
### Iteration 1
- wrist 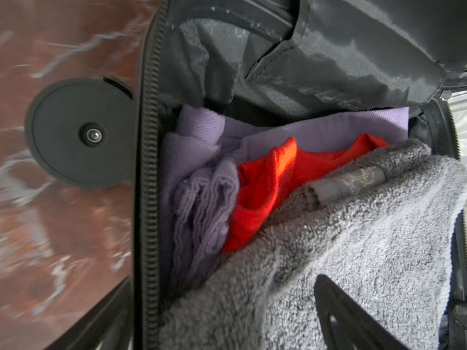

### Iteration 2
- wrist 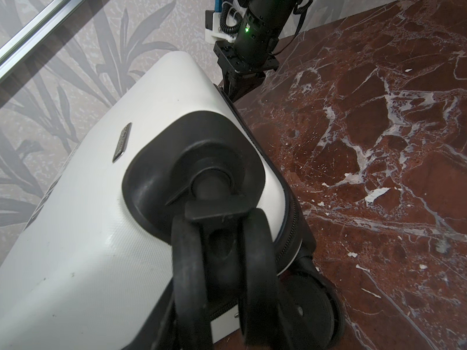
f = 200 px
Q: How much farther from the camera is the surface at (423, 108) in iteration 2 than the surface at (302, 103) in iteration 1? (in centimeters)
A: 8.2 cm
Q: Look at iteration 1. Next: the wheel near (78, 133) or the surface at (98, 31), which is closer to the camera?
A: the wheel near (78, 133)
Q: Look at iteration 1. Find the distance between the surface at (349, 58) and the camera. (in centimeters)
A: 13.8 cm
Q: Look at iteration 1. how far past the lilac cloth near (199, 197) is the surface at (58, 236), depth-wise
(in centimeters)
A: 2.5 cm
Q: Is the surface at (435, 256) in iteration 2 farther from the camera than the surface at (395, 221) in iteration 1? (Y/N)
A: Y
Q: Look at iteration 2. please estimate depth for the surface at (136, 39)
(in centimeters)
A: 55.2 cm
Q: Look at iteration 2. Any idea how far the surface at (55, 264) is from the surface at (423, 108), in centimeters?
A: 40.8 cm
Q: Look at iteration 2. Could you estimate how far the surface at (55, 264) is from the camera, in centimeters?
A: 11.9 cm
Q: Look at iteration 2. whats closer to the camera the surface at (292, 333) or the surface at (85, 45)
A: the surface at (292, 333)
